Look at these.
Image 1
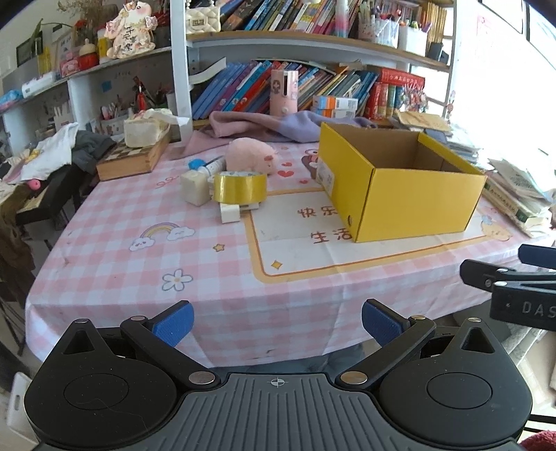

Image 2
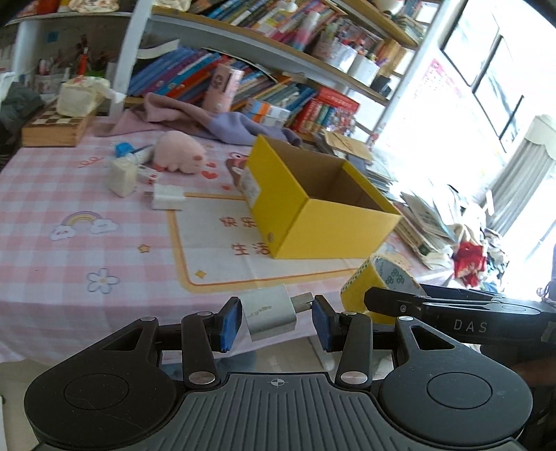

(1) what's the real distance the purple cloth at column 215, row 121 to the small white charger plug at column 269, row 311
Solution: 62.0 centimeters
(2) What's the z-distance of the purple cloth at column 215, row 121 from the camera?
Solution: 61.7 centimeters
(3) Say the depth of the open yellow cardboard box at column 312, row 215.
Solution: 36.2 centimeters
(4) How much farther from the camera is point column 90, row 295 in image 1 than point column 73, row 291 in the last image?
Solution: 5.4 centimeters
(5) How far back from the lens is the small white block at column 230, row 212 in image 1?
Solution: 38.4 centimeters
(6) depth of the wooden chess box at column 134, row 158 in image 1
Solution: 51.2 centimeters
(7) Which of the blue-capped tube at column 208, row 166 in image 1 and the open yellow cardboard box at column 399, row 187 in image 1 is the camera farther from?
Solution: The blue-capped tube
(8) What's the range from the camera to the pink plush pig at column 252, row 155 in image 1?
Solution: 47.9 centimeters
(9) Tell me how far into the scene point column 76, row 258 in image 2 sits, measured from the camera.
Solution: 24.7 centimeters
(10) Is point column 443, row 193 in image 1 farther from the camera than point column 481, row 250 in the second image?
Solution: No
